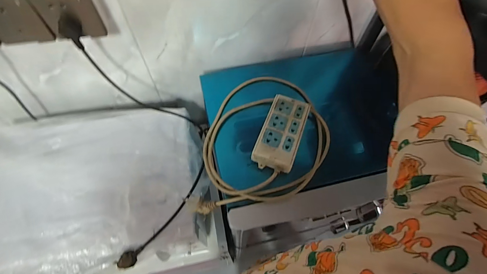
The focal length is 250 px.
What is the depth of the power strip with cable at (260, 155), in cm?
50.0
